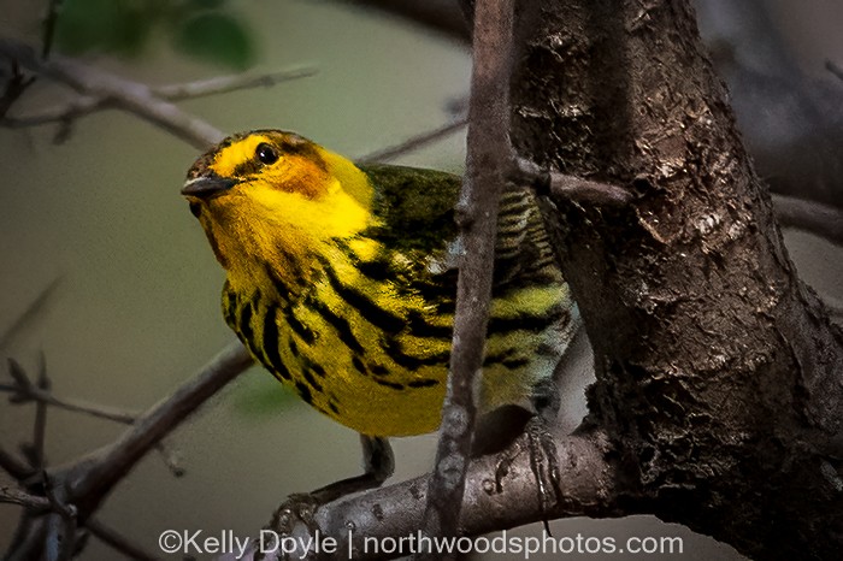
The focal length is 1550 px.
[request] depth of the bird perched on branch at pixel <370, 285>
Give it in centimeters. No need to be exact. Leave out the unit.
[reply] 31
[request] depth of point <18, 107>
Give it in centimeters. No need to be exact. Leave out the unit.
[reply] 35
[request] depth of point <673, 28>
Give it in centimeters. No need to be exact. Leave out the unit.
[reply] 26
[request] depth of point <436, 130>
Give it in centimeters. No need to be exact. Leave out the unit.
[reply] 34
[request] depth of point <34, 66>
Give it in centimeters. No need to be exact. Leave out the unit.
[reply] 35
